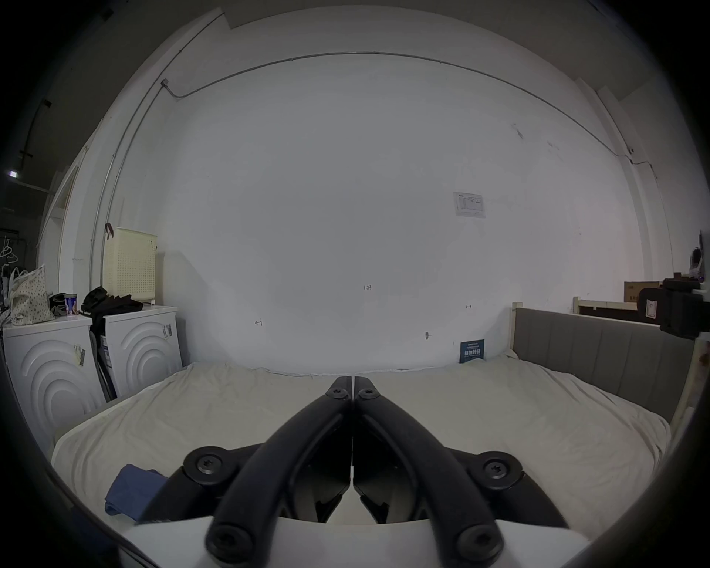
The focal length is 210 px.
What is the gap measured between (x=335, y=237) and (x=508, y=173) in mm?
1377

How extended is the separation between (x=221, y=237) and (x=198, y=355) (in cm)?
83.6

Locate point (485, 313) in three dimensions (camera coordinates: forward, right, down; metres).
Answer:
(1.153, 0.812, 0.179)

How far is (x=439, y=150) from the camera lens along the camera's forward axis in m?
1.163

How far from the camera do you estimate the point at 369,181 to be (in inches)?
45.87

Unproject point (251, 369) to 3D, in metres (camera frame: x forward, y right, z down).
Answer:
(1.016, -0.576, 0.469)

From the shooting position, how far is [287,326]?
1.158 meters

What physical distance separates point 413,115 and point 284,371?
76.11 inches

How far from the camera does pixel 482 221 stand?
3.808ft

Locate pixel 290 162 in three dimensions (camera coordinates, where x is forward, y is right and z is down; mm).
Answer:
(1167, -417, -788)

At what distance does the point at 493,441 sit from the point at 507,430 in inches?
2.83

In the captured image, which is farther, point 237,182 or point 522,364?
point 237,182

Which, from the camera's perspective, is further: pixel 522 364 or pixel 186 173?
pixel 186 173

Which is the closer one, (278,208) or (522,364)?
(522,364)

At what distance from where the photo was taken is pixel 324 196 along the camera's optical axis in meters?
1.166

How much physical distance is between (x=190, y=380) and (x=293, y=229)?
1001 mm

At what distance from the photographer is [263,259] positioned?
1166 mm

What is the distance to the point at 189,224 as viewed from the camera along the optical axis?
117.4 centimetres

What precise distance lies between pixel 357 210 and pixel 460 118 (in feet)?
3.872

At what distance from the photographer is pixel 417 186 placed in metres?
1.164

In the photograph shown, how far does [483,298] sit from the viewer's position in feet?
3.789
